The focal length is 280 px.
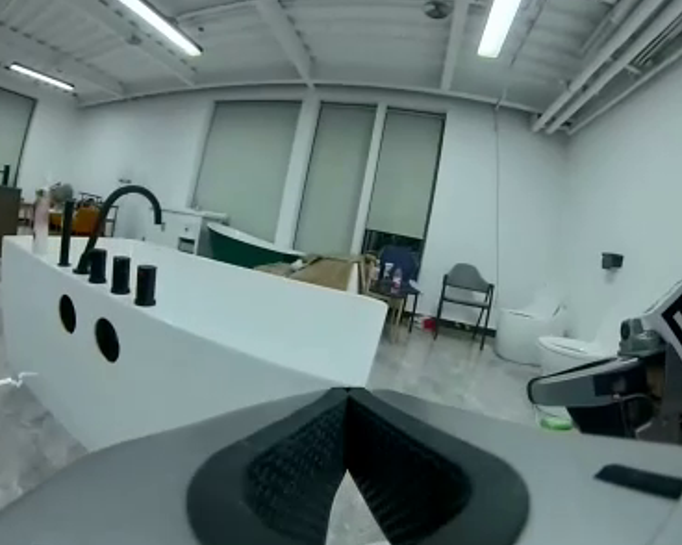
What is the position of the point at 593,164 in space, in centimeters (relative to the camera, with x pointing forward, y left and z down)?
(222.3, -267.4, -109.8)

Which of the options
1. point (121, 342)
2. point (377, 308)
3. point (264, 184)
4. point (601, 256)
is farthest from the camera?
point (264, 184)

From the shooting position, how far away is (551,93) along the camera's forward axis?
2.470 metres

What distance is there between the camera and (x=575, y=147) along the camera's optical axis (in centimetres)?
257.4

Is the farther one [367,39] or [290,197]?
[290,197]

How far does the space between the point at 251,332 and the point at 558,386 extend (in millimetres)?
524

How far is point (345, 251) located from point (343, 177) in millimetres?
975

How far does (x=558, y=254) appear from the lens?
9.262ft

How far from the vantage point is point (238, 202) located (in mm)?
3789

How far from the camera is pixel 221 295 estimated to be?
2.570 feet

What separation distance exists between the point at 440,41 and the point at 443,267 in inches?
99.26

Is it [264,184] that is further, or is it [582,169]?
[264,184]

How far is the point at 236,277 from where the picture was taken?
1.078 meters

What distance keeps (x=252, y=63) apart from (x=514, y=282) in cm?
444.8

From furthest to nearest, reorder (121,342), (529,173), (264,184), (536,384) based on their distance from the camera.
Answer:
(264,184)
(529,173)
(121,342)
(536,384)

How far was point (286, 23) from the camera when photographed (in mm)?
2243

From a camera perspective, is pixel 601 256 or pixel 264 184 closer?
pixel 601 256

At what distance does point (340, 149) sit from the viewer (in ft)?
11.471

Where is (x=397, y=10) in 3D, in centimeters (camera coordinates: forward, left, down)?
(192.5, -52.1, -239.1)

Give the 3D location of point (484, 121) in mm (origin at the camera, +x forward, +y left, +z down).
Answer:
(2978, -1800, -1865)

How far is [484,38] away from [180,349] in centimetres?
277.8

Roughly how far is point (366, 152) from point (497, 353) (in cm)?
280.4

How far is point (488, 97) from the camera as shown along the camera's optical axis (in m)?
2.718
